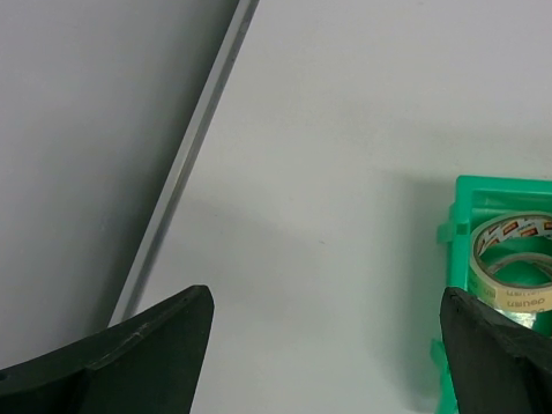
**Question:** Say how far the tool tip is from the tan tape roll at 504,296. Use m. Tell me briefly.
**Answer:** About 0.174 m from the tan tape roll at 504,296.

